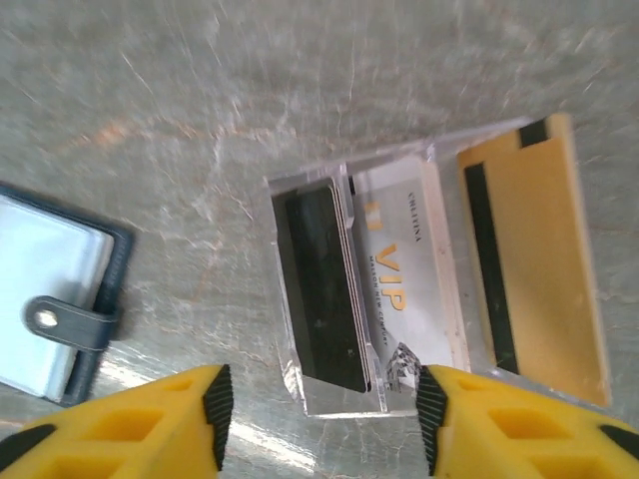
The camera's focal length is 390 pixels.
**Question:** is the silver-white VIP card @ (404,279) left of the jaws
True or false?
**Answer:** false

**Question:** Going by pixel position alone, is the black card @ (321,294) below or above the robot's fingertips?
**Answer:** above

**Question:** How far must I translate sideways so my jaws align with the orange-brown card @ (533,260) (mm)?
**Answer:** 73 mm to the right

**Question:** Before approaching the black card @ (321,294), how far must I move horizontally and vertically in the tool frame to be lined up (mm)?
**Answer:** 1 mm to the left, 22 mm down

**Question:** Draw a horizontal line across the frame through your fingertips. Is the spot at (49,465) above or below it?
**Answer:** below

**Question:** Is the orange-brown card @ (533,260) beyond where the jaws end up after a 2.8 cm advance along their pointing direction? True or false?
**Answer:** true

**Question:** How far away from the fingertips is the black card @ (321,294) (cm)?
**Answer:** 7.3 cm

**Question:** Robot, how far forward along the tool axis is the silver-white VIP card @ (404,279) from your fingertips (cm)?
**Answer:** 6.0 cm

